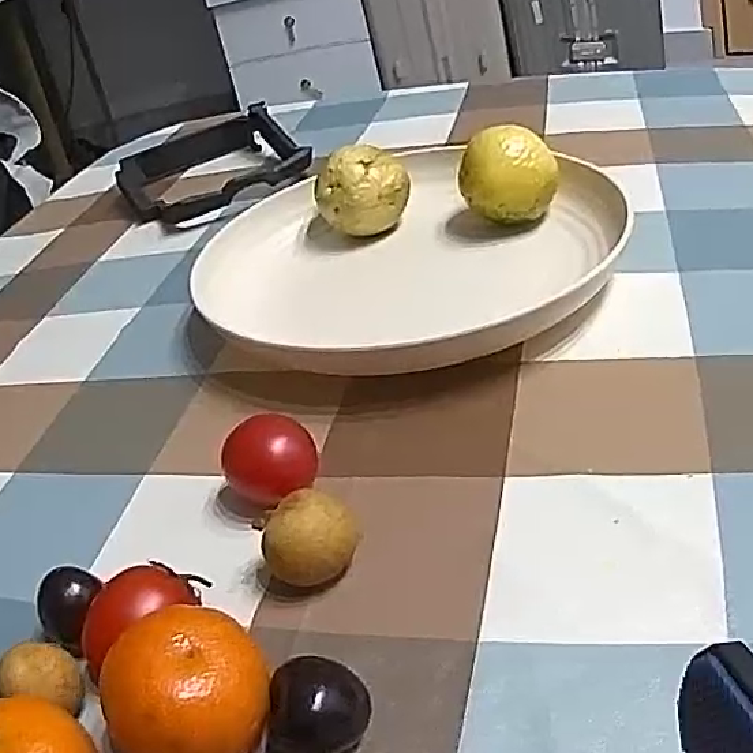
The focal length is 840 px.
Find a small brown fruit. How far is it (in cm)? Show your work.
Position in the image: (307, 544)
Endpoints: (287, 584), (331, 495)
Size in the image = √((331 − 287)² + (584 − 495)²) = 99 px
Actual size ≈ 2.8 cm
Depth = focal length × actual size / size in the image = 840 × 2.8 / 99 = 23.8 cm
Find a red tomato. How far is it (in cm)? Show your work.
Position in the image: (269, 457)
Endpoints: (227, 479), (309, 435)
Size in the image = √((309 − 227)² + (479 − 435)²) = 93 px
Actual size ≈ 3.0 cm
Depth = focal length × actual size / size in the image = 840 × 3.0 / 93 = 27.1 cm
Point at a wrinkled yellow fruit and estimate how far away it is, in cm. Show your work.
Position in the image: (360, 187)
Endpoints: (317, 176), (405, 205)
Size in the image = √((405 − 317)² + (205 − 176)²) = 93 px
Actual size ≈ 4.6 cm
Depth = focal length × actual size / size in the image = 840 × 4.6 / 93 = 41.5 cm
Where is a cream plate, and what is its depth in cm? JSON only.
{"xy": [450, 285], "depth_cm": 36.5}
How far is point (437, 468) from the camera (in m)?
0.276
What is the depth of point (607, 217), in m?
0.360
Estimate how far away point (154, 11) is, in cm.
225.0
